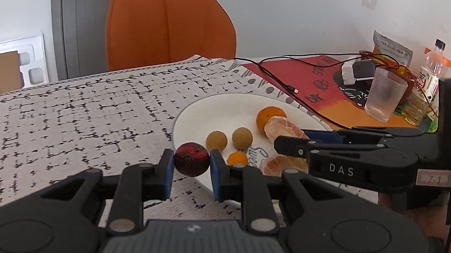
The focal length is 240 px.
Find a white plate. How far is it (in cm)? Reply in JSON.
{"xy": [225, 113], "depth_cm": 32.5}
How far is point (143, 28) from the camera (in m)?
0.680
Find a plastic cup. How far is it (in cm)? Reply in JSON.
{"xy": [388, 87], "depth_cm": 37.3}
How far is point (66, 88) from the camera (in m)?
0.375
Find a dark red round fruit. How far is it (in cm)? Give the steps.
Pixel: (191, 156)
Edge pixels: (191, 142), (191, 176)
Apparent span = 176 − 142 = 34 px
Real span ≈ 2.1 cm
Depth = focal length × real span ÷ apparent span = 240 × 2.1 ÷ 34 = 14.8 cm
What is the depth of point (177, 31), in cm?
78.7
